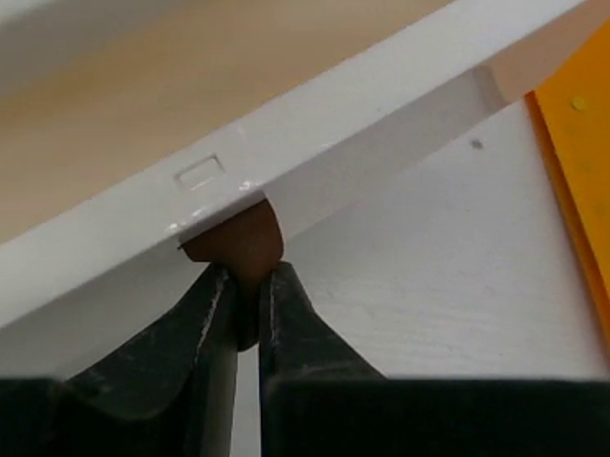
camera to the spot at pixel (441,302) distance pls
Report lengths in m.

around 0.344 metres

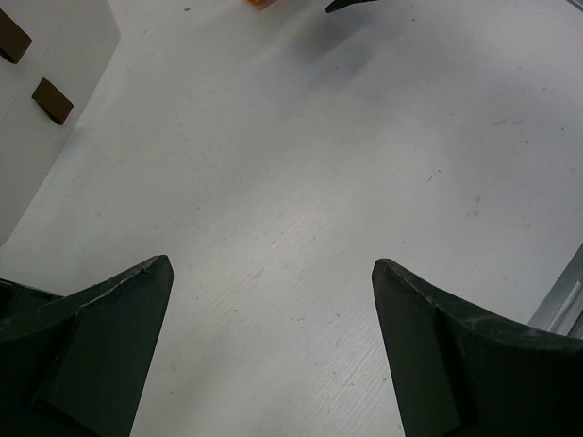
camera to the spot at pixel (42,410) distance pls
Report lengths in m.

around 0.072 metres

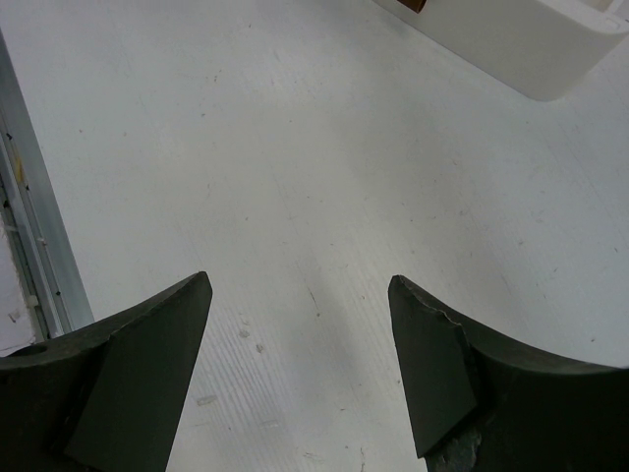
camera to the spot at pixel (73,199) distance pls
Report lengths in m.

around 0.302 metres

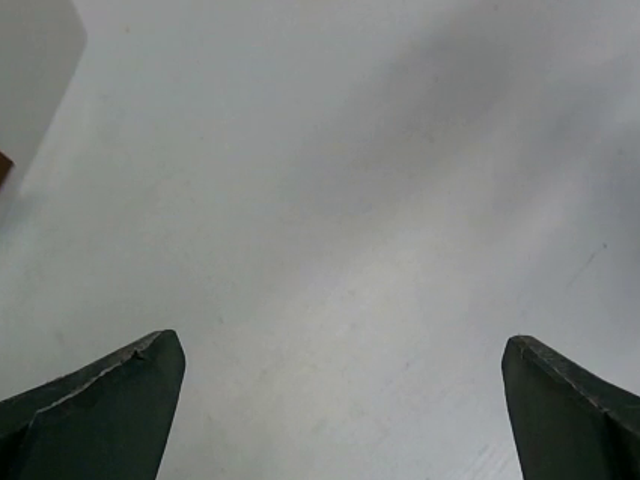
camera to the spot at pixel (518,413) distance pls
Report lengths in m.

around 0.131 metres

